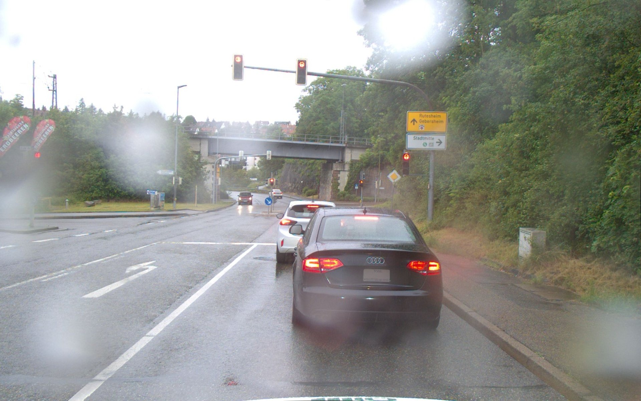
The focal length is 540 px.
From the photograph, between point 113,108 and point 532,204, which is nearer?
point 532,204

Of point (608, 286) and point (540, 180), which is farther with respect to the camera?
point (540, 180)

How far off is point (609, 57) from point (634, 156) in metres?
2.96

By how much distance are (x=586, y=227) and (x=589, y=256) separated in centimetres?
60

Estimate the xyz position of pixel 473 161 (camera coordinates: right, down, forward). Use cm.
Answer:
(530, -121, 1928)

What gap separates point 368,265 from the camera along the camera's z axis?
18.6ft

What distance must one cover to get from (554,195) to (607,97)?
246cm

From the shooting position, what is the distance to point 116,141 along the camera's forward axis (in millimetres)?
64370

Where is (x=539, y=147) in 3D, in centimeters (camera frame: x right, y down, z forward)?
(513, -114, 1293)

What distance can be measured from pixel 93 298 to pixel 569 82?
10.8 metres

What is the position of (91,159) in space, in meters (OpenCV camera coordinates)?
(-25.88, -3.99, 59.65)

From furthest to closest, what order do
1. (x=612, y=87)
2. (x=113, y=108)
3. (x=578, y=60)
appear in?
(x=113, y=108), (x=578, y=60), (x=612, y=87)

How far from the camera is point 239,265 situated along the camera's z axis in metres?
11.9

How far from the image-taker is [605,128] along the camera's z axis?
997 centimetres

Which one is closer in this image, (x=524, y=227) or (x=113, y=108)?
(x=524, y=227)

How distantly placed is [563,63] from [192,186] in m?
55.0

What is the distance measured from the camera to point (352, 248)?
5.73 metres

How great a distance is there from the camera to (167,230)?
24334 millimetres

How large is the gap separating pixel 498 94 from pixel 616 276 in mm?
12766

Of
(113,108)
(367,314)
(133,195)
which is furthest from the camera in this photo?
(113,108)

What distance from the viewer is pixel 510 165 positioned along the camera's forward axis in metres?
15.1

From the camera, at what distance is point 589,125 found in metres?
10.6

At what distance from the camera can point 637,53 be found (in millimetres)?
9822
